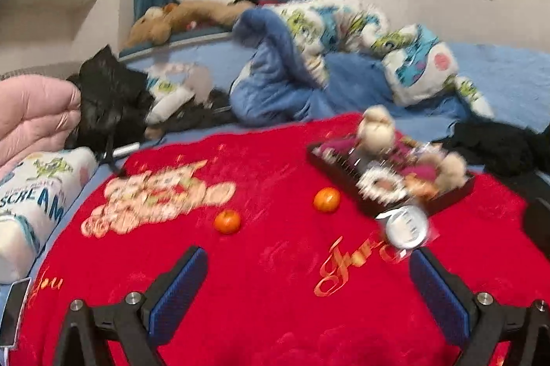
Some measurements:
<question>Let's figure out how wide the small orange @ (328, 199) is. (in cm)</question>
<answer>3.9 centimetres</answer>
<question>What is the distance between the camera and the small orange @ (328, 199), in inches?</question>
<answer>14.5 inches</answer>
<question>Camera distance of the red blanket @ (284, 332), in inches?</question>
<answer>7.5 inches</answer>
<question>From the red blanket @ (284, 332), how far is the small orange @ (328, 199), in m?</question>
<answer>0.216 metres</answer>
